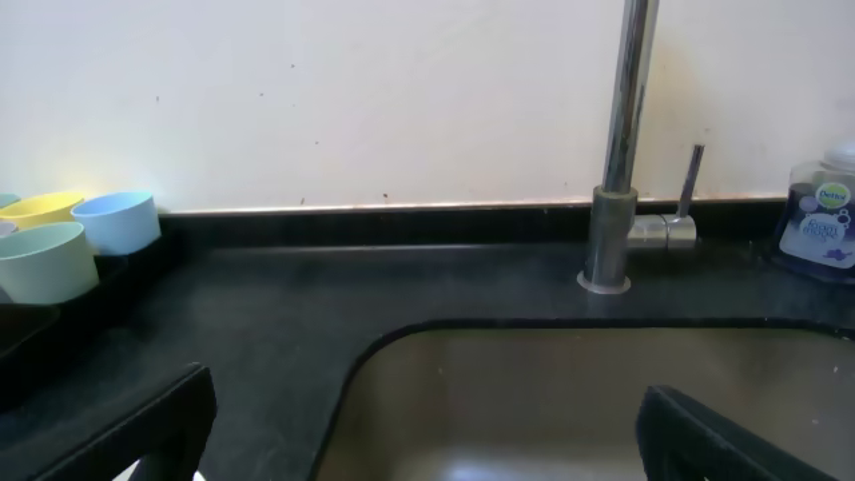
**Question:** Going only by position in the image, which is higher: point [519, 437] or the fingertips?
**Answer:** the fingertips

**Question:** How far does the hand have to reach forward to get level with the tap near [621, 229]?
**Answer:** 10.3 in

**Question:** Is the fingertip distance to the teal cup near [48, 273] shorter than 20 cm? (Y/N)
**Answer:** N

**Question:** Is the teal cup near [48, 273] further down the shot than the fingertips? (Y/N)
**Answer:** N

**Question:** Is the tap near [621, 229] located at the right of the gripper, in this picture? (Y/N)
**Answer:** Y

